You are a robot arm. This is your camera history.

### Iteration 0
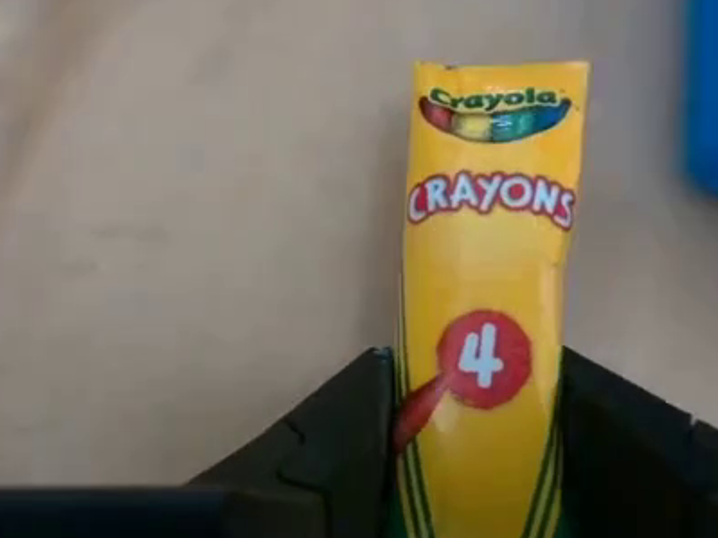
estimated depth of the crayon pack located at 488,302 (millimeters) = 88
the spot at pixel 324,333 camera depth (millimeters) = 119
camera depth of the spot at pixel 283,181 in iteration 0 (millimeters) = 125

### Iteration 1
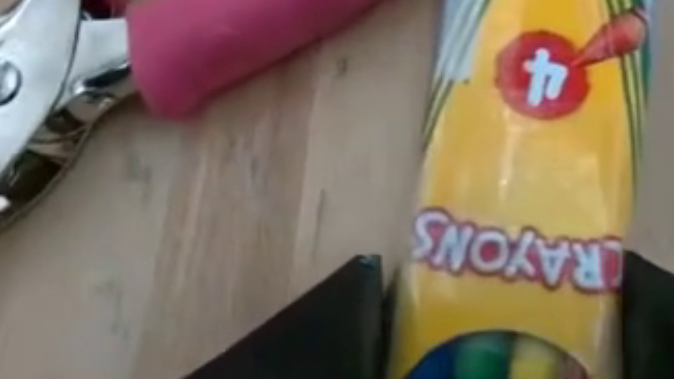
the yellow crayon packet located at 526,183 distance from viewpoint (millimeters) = 89

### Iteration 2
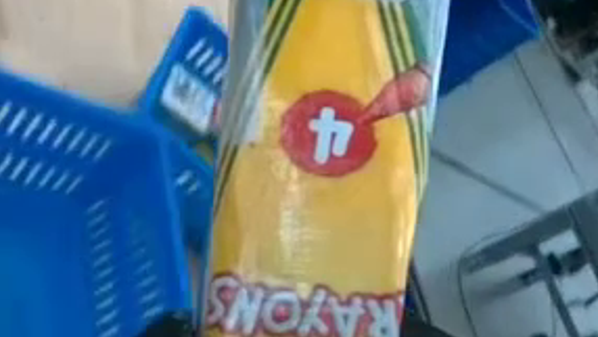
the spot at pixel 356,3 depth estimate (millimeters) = 100
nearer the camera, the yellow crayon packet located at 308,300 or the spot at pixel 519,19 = yellow crayon packet located at 308,300
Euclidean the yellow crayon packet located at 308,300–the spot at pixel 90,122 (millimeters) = 215

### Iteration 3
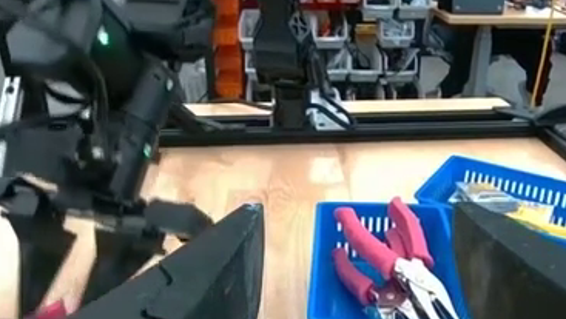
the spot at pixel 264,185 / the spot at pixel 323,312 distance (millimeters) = 255
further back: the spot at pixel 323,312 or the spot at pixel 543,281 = spot at pixel 323,312

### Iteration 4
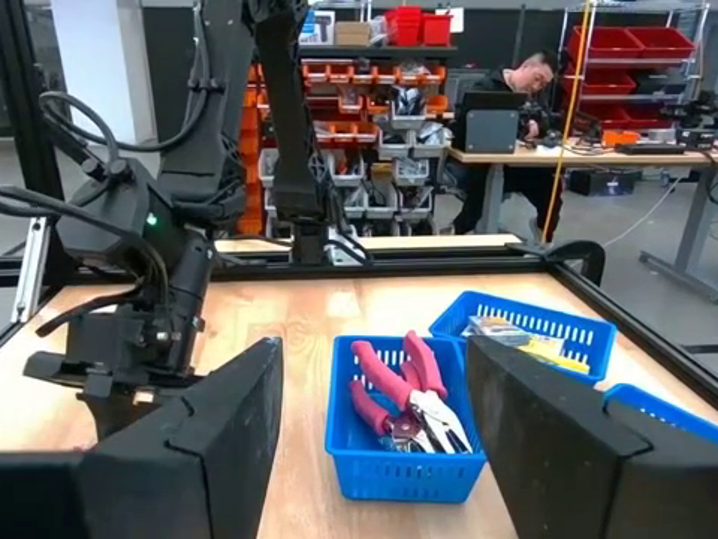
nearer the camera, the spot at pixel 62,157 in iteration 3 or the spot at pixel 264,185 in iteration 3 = spot at pixel 62,157 in iteration 3
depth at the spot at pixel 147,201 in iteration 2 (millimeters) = 292
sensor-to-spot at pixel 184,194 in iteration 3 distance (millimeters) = 606
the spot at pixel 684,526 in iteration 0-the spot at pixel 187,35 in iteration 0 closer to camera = spot at pixel 684,526 in iteration 0
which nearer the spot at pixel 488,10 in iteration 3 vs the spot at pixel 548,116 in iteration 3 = spot at pixel 548,116 in iteration 3
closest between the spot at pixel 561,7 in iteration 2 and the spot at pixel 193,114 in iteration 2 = spot at pixel 193,114 in iteration 2
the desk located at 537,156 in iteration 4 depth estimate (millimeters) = 2638
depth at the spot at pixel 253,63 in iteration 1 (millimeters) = 104
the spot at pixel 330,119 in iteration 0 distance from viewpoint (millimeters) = 132
